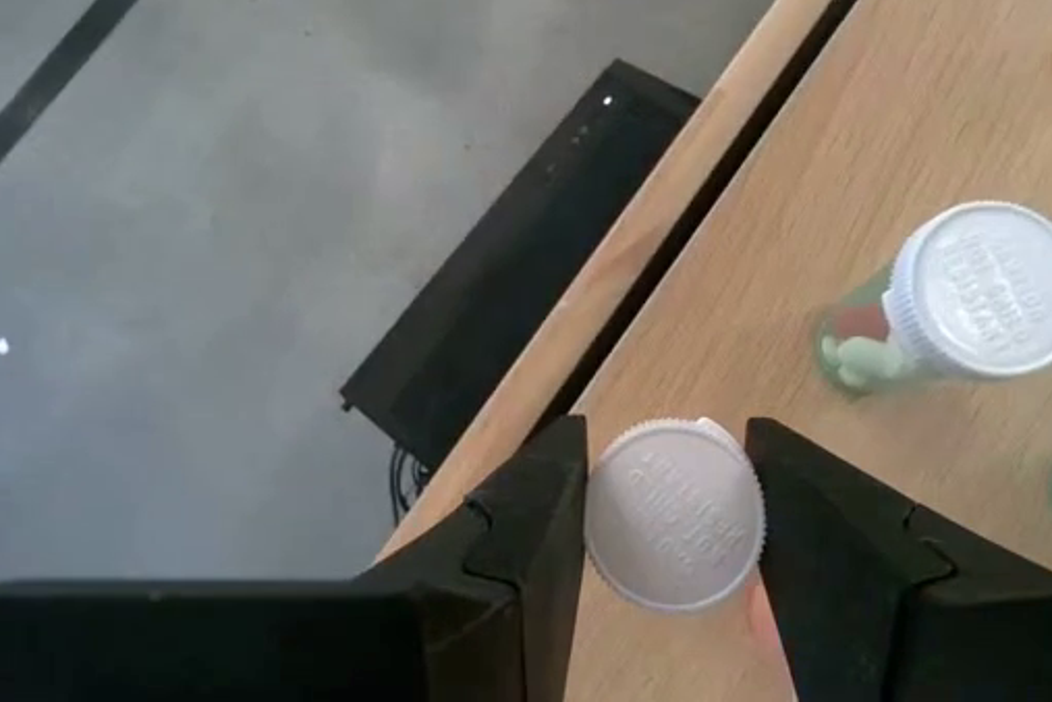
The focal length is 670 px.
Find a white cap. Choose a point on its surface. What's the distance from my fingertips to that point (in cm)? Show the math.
Where the fingertips would meet: pixel (679, 451), depth ≈ 11.0 cm
White cap: pixel (988, 295), depth ≈ 9.4 cm
Ahead = object depth − fingertip depth = 9.4 − 11.0 = -1.6 cm
Right of the fingertips ≈ 4.2 cm
Down from the fingertips ≈ -2.4 cm
Total distance = √(ahead² + right² + down²) = √((-1.6)² + 4.2² + (-2.4)²) = 5.1 cm
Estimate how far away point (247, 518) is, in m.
1.094
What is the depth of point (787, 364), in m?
0.154
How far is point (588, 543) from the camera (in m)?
0.092
